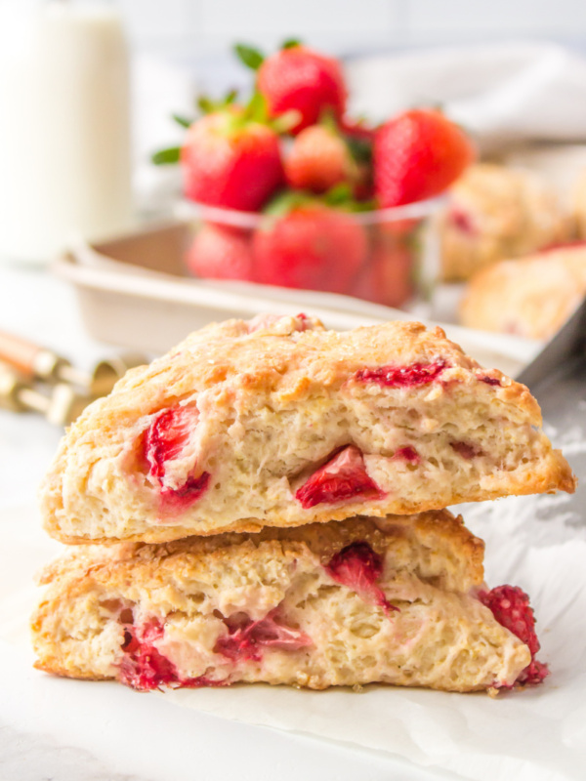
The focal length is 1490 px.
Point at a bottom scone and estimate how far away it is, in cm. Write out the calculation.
Position in the image: (291, 608)
Opposite edges: (37, 612), (529, 608)
Apparent size = √((529 − 37)² + (612 − 608)²) = 492 px
True size ≈ 10.5 cm
Distance from the camera = focal length × true size ÷ apparent size = 1490 × 10.5 ÷ 492 = 31.8 cm
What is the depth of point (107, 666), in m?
0.317
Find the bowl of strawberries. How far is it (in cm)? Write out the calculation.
Position in the image: (315, 184)
Opposite edges: (160, 152), (430, 217)
Apparent size = √((430 − 160)² + (217 − 152)²) = 278 px
True size ≈ 9.7 cm
Distance from the camera = focal length × true size ÷ apparent size = 1490 × 9.7 ÷ 278 = 52.0 cm
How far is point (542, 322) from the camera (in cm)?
51.4
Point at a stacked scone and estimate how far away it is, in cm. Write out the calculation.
Position in the image: (291, 514)
Opposite edges: (57, 538), (572, 479)
Apparent size = √((572 − 57)² + (538 − 479)²) = 518 px
True size ≈ 10.9 cm
Distance from the camera = focal length × true size ÷ apparent size = 1490 × 10.9 ÷ 518 = 31.4 cm
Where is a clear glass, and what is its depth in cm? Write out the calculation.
Position in the image: (322, 251)
Opposite edges: (191, 243), (438, 259)
Apparent size = √((438 − 191)² + (259 − 243)²) = 248 px
True size ≈ 8.7 cm
Distance from the camera = focal length × true size ÷ apparent size = 1490 × 8.7 ÷ 248 = 52.3 cm
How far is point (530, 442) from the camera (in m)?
0.305
